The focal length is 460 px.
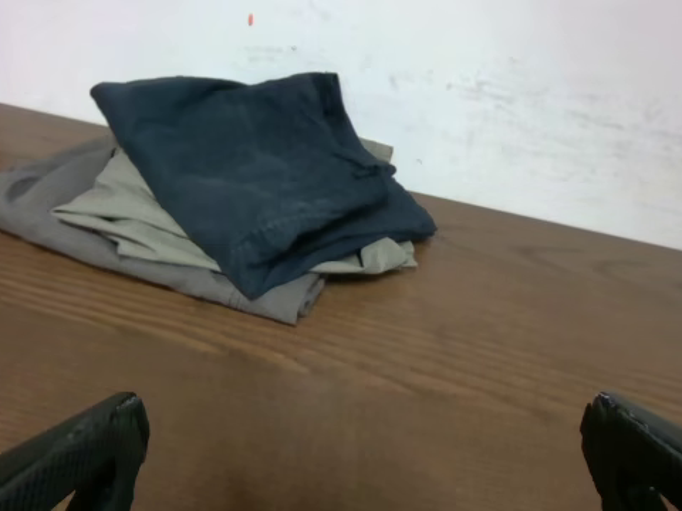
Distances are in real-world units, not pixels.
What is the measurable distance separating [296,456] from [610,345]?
0.30m

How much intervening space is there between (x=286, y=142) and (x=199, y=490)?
329 millimetres

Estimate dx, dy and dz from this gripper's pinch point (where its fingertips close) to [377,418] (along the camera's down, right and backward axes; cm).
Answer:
(7.1, 1.9, -20.1)

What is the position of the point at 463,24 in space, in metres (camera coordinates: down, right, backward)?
(-0.247, 0.132, -0.485)

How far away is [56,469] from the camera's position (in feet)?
0.23

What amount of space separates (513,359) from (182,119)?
14.66 inches

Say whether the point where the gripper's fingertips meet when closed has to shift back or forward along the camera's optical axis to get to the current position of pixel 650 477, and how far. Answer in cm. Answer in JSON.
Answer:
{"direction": "back", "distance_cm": 2.2}

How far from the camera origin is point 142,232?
0.37 m

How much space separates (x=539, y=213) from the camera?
58.7cm

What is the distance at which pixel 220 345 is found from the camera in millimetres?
329

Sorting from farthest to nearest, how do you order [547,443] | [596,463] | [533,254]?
[533,254]
[547,443]
[596,463]

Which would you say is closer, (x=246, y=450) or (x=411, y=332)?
(x=246, y=450)

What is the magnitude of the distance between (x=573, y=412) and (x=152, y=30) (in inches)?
22.77

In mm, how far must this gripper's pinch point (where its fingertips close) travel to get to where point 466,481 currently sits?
209

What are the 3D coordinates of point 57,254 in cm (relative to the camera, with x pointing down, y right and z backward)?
(-0.1, -22.9, -38.6)

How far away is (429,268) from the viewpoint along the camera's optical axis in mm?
454

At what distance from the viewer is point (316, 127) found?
49.3 centimetres

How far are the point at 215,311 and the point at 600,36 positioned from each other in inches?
18.69

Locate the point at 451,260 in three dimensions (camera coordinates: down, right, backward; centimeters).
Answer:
(0.5, 11.5, -47.4)

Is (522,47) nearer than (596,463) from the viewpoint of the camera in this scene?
No

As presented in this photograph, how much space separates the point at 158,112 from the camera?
44.5cm

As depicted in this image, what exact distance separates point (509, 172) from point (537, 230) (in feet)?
0.27

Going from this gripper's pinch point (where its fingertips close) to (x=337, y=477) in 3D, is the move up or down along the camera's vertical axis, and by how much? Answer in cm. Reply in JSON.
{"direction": "down", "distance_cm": 9.1}

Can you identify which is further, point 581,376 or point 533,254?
point 533,254

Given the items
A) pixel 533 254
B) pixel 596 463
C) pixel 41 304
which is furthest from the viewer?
pixel 533 254

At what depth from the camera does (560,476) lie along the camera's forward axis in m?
0.28

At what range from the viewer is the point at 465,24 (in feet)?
1.59
